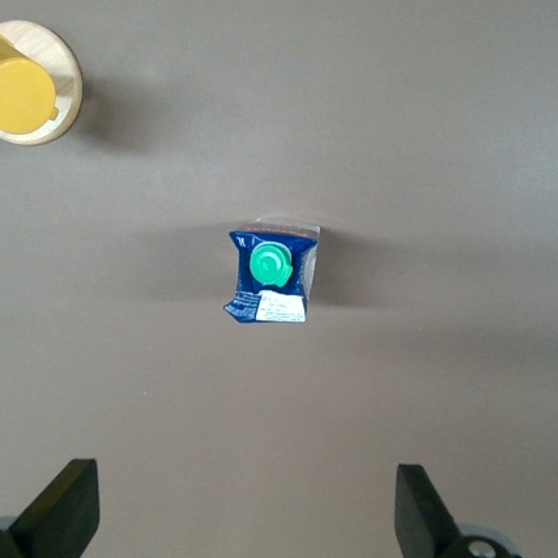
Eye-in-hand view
gripper opening for the green cap at [271, 268] (meters): 0.03
camera-to-green cap at [271, 268] distance (meters): 0.39
